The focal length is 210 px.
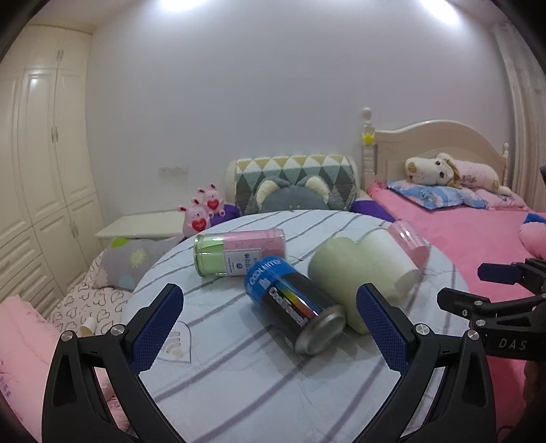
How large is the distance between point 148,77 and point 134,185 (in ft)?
2.799

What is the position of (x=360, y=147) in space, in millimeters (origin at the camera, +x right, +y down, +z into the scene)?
(577, -478, 1161)

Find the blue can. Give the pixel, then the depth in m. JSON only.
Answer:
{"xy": [293, 303], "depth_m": 0.180}

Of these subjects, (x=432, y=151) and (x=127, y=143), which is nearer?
(x=432, y=151)

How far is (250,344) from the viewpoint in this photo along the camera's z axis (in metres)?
0.197

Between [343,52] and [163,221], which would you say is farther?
[163,221]

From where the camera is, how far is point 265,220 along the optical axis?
0.512 m

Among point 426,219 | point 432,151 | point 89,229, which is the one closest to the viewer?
point 426,219

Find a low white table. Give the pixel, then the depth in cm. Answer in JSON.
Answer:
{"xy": [143, 224], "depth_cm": 128.9}

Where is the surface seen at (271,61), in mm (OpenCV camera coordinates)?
(18, -979, 990)

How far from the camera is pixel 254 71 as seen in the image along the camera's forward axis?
1.026m

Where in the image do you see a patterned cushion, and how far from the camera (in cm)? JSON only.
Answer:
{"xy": [293, 180], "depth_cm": 108.7}

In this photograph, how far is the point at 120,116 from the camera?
1178 mm

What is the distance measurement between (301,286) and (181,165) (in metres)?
1.369

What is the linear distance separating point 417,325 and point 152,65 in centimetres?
175.1

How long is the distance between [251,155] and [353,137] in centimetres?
64.7

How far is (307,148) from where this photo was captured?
1205 mm

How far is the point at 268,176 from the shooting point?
43.71 inches

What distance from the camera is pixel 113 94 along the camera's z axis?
1.094m

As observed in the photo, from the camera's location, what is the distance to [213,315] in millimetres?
240
